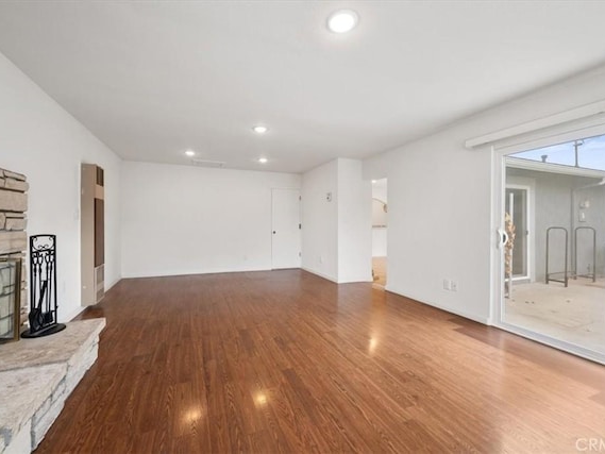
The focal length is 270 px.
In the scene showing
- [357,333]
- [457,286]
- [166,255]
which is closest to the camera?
[357,333]

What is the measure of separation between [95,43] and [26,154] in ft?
3.90

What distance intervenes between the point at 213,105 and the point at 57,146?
1.69 metres

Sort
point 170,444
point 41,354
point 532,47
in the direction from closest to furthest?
point 170,444 < point 41,354 < point 532,47

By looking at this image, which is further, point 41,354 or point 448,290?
point 448,290

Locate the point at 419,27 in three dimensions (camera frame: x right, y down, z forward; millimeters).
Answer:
(739, -1269, 1726)

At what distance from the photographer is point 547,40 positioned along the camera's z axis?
6.15 ft

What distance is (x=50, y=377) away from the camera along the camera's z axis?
1.42m

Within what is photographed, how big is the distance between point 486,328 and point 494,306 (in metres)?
0.26

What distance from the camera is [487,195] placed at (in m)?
3.11

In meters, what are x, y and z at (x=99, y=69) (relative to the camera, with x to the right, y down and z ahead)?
(-1.66, -1.28, 2.14)

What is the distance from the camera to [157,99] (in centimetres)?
267

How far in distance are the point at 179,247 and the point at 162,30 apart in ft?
15.6

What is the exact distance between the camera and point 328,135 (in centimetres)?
386

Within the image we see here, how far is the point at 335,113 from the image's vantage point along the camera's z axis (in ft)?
10.1

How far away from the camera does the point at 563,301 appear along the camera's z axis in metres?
2.86

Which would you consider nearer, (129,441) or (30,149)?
(129,441)

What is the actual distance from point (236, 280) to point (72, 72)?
13.2 ft

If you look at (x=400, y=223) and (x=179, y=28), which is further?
(x=400, y=223)

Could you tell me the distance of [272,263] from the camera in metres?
6.58

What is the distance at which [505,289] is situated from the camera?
3.08 m

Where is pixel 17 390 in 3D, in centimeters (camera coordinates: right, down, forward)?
(-142, 82, 130)

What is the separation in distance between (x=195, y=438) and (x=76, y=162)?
3.42 m
